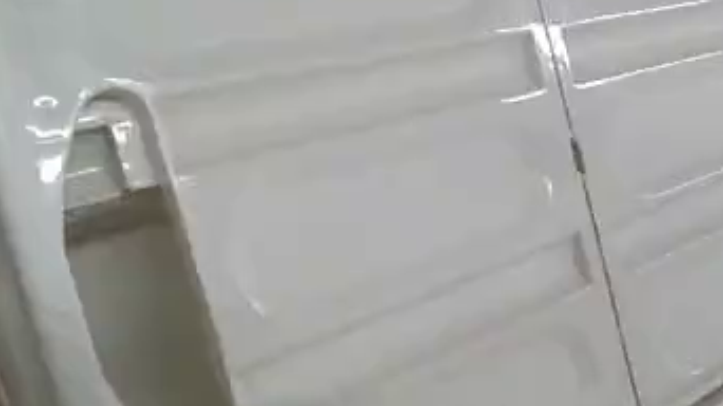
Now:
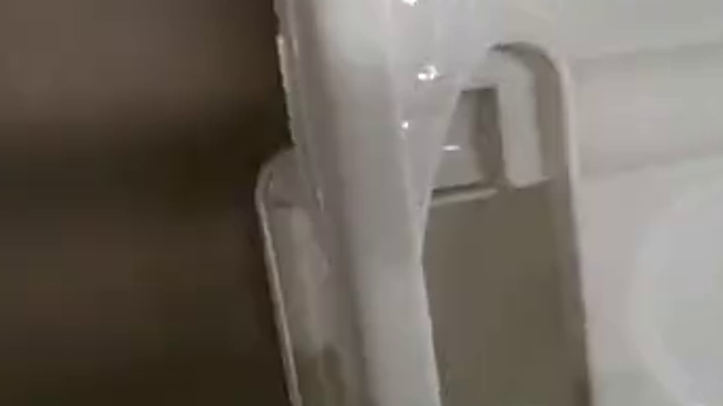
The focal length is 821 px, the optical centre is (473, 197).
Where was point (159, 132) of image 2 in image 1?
out of view
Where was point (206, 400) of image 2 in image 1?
out of view
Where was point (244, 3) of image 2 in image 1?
out of view
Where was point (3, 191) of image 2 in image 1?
out of view
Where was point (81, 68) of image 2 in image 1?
out of view
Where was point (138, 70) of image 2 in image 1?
out of view
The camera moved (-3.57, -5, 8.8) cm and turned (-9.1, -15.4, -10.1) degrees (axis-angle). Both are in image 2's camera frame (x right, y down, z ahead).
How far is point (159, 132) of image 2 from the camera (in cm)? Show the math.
Same point in image 1: out of view, so can't triangulate
Estimated depth ≈ 24.5 cm
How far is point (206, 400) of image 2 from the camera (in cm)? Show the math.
Same point in image 1: out of view, so can't triangulate
Estimated depth ≈ 26.0 cm
